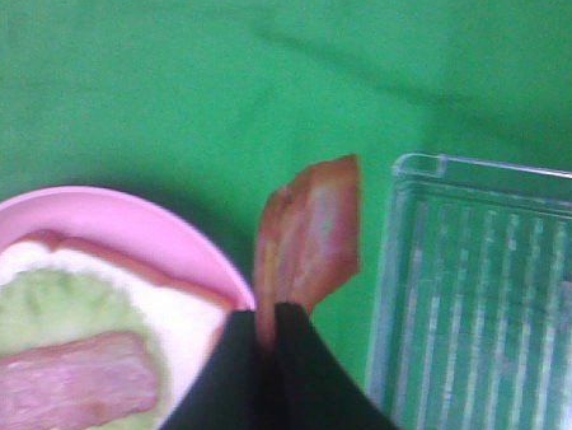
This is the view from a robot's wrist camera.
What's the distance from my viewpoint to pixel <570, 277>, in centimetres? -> 32.2 cm
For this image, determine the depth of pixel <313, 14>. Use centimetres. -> 33.7 cm
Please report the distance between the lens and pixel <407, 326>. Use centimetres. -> 33.2 cm
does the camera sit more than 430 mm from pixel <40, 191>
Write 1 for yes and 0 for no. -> 0
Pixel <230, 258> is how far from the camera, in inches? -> 13.5 in
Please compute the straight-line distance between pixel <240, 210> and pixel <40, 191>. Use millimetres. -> 104 mm
